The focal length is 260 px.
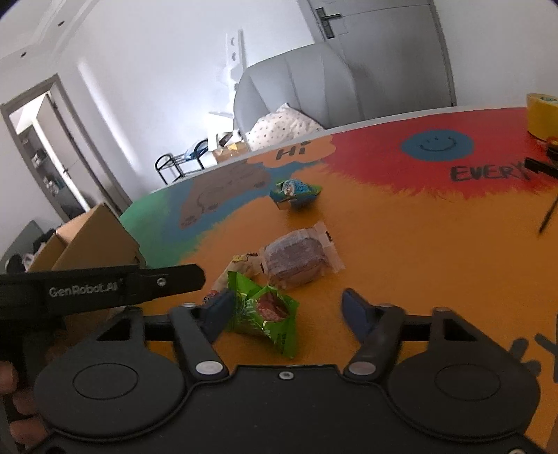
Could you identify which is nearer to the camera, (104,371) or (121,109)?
(104,371)

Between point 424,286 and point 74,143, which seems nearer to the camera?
point 424,286

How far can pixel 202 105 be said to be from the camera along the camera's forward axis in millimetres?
1852

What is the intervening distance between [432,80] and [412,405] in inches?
76.21

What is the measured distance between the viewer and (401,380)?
4.9 cm

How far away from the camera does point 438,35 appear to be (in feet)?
3.655

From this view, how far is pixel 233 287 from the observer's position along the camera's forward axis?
172mm

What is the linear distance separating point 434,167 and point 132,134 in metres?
2.734

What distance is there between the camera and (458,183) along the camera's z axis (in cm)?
20.4

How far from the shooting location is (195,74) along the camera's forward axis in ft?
5.491

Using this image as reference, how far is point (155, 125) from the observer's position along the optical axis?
6.723 ft

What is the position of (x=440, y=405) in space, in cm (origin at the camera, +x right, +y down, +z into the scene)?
(3.2, 3.7, 3.8)

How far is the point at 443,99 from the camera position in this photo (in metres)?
1.413

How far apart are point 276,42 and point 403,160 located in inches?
66.13

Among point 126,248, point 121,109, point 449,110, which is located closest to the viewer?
point 126,248

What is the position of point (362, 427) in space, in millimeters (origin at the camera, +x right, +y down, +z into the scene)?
(14, 37, 37)

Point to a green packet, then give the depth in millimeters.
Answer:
(264, 310), 151 millimeters

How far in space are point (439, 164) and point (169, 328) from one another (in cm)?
27.5
